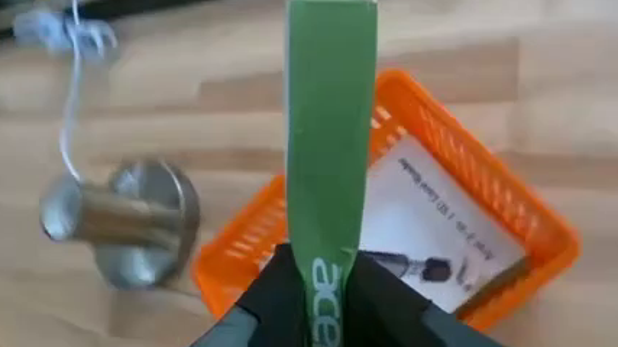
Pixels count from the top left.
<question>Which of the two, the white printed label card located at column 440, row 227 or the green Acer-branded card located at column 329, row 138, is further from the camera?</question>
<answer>The white printed label card</answer>
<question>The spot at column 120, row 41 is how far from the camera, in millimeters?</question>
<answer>About 432 mm</answer>
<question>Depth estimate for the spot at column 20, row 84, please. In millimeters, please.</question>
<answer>About 507 mm</answer>
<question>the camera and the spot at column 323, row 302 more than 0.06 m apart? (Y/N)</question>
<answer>Y</answer>
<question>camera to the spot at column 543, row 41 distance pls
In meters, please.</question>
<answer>About 0.254 m</answer>
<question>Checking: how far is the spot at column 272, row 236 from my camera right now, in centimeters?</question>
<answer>About 26.4 cm</answer>
